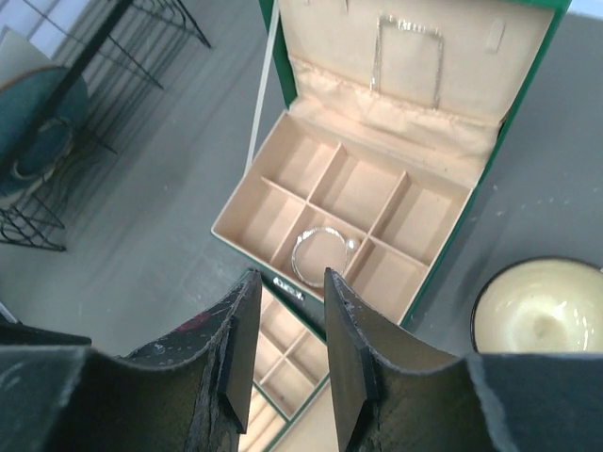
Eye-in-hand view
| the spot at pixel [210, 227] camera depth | 48.9 centimetres |
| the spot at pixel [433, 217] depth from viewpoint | 40.1 centimetres |
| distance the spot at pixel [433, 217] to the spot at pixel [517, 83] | 16.6 centimetres |
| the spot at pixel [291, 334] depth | 42.0 centimetres |
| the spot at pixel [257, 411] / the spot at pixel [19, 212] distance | 49.9 centimetres |
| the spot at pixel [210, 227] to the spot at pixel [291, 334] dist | 17.8 centimetres |
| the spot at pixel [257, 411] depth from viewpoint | 38.9 centimetres |
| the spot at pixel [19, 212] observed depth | 58.3 centimetres |
